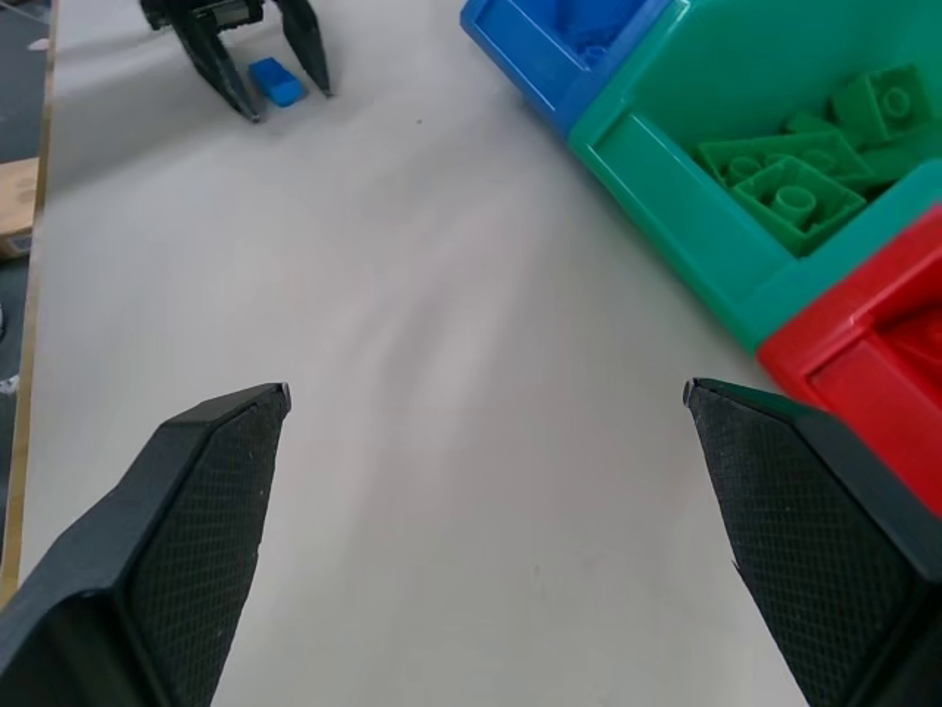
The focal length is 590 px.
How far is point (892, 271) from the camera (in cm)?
15.6
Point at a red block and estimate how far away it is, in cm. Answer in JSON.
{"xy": [858, 354], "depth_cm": 16.2}
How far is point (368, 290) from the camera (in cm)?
22.9
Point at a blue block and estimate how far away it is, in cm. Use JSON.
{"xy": [275, 81], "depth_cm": 29.8}
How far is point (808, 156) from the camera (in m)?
0.235
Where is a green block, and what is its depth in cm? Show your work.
Pixel: (885, 103)
Edge pixels: (871, 73), (893, 138)
Span in the image = √((893 - 871)² + (138 - 73)²) = 69 px
Actual span ≈ 3.0 cm
Distance = focal length × actual span / span in the image = 590 × 3.0 / 69 = 25.7 cm
